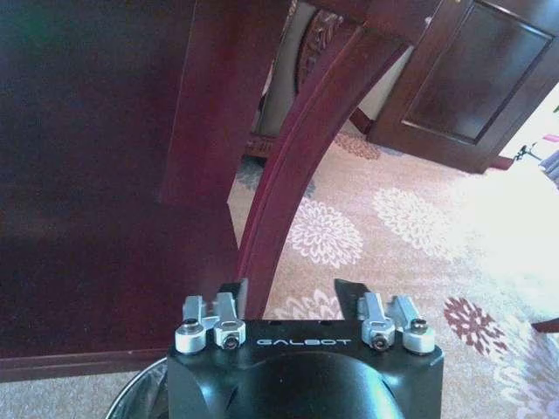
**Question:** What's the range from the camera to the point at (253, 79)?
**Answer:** 0.74 metres

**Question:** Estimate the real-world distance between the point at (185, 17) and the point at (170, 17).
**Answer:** 0.03 metres

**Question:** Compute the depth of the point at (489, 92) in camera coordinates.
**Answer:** 1.82 metres

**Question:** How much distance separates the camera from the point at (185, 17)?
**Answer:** 0.64 metres

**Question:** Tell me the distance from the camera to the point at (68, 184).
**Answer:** 0.78 metres

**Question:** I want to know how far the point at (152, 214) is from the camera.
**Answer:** 0.86 metres

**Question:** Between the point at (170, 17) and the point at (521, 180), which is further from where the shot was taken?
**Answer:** the point at (521, 180)

